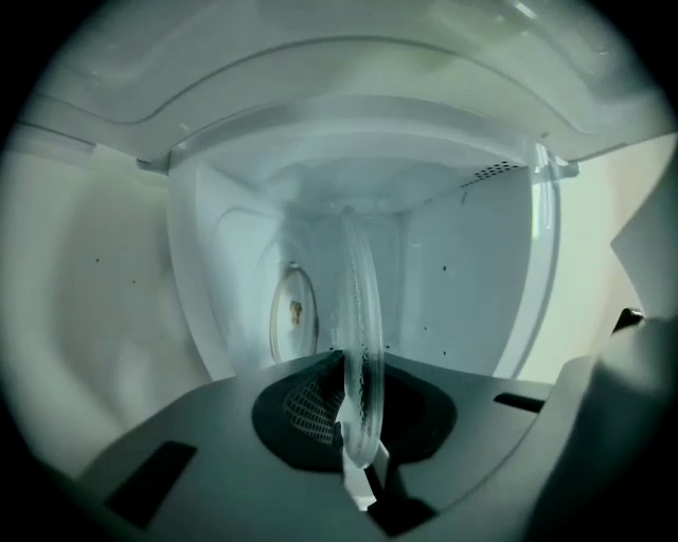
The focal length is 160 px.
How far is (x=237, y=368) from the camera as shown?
0.379 ft

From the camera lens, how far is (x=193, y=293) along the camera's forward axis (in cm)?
7.7

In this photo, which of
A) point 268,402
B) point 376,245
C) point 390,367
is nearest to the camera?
point 268,402

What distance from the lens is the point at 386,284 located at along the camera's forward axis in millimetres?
274

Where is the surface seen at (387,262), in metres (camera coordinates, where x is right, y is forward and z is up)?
(0.077, 0.269, 0.013)

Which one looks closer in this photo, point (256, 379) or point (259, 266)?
point (256, 379)

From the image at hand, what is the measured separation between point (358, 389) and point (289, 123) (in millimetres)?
159

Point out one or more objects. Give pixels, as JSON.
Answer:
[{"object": "turntable plate", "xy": [360, 340]}]

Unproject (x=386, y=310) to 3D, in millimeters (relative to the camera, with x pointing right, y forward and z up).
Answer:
(79, 278, -75)

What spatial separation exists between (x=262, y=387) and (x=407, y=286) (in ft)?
0.801

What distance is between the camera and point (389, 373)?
0.241 ft

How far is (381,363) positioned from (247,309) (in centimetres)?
12.6

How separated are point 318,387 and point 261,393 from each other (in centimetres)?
3.2

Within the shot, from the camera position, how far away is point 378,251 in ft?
0.870

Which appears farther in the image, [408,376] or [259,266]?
[259,266]

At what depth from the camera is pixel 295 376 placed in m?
0.072

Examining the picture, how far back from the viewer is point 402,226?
0.835 ft

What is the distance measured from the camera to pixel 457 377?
57mm
